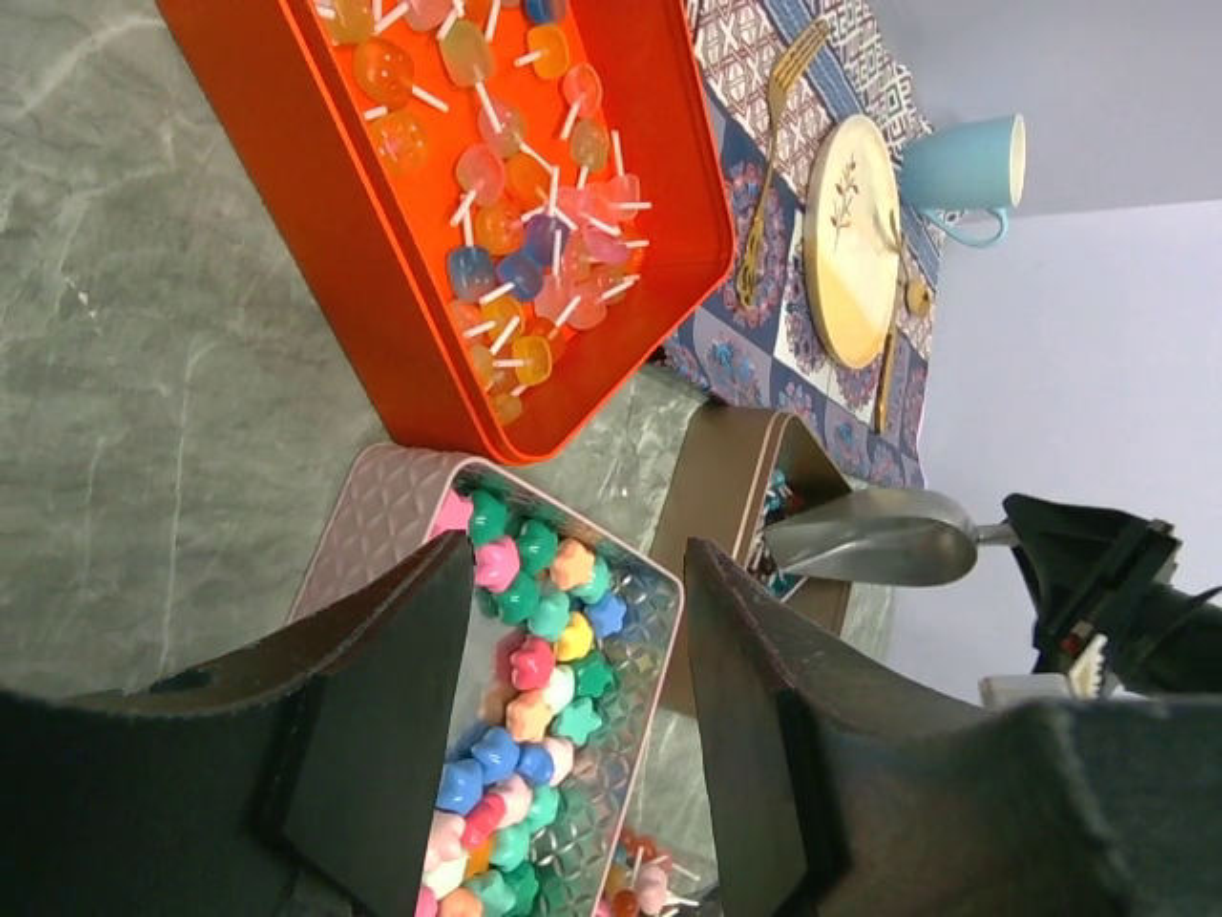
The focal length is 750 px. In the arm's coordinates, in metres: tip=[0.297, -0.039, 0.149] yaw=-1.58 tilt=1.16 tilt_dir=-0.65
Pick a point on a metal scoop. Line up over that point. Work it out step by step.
Metal scoop: pixel (881, 535)
Going straight down, the gripper lands at: (229, 501)
Gap right in the picture ≈ 0.394 m
Gap up in the picture ≈ -0.048 m
Picture right, in the arm's axes = (cos(yaw), sin(yaw)) = (cos(-1.58), sin(-1.58)) = (-0.009, -1.000)
Picture up, in the arm's axes = (-sin(yaw), cos(yaw)) = (1.000, -0.009)
Move = gap right * picture right + gap up * picture up = 0.394 * (-0.009, -1.000) + (-0.048) * (1.000, -0.009) = (-0.052, -0.394) m
New position = tip + move = (0.297, -0.039) + (-0.052, -0.394) = (0.245, -0.433) m
Distance to move = sqrt((-0.052)^2 + (-0.394)^2) = 0.397 m
Lined up before moving (within 0.02 m)? 0.397 >= 0.02, so no
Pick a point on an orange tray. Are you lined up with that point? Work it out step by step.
Orange tray: pixel (371, 237)
Going straight down, the gripper lands at: (229, 501)
Gap right in the picture ≈ 0.017 m
Gap up in the picture ≈ 0.078 m
Picture right, in the arm's axes = (cos(yaw), sin(yaw)) = (cos(-1.58), sin(-1.58)) = (-0.009, -1.000)
Picture up, in the arm's axes = (-sin(yaw), cos(yaw)) = (1.000, -0.009)
Move = gap right * picture right + gap up * picture up = 0.017 * (-0.009, -1.000) + 0.078 * (1.000, -0.009) = (0.078, -0.018) m
New position = tip + move = (0.297, -0.039) + (0.078, -0.018) = (0.375, -0.057) m
Distance to move = sqrt(0.078^2 + (-0.018)^2) = 0.080 m
Lined up (within 0.02 m)? 0.080 >= 0.02, so no
